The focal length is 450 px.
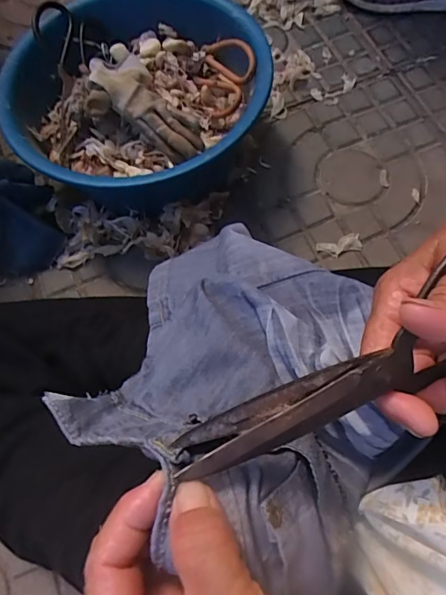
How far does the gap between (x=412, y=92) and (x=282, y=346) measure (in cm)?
57.0

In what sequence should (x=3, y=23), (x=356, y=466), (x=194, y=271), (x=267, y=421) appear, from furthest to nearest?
(x=3, y=23), (x=194, y=271), (x=356, y=466), (x=267, y=421)

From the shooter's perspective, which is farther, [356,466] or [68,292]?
[68,292]

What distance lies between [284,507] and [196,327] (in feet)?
0.394

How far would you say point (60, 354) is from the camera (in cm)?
41.8

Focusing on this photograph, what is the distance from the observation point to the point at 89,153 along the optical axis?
0.591m

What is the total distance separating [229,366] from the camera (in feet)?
0.861

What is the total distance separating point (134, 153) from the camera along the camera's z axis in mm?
575

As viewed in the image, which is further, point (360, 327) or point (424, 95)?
point (424, 95)

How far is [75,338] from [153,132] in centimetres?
27.6

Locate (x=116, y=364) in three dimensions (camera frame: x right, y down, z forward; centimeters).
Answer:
(-9.1, 5.7, 38.9)

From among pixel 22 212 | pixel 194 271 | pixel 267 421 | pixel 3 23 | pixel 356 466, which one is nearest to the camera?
pixel 267 421

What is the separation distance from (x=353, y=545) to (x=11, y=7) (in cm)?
96.6

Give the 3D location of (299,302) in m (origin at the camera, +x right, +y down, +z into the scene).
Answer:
(0.054, 0.004, 0.322)

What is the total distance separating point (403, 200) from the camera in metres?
0.613

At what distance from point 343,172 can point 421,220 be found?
12.5 centimetres

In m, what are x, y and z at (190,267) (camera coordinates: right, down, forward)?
(-0.029, -0.026, 0.404)

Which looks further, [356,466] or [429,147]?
[429,147]

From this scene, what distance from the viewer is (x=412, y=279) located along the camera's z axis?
22.0 cm

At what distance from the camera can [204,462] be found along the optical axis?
18.2 cm

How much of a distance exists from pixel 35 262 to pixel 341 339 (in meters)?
0.463

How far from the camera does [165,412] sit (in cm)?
24.6

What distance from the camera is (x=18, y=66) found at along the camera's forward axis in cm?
59.0
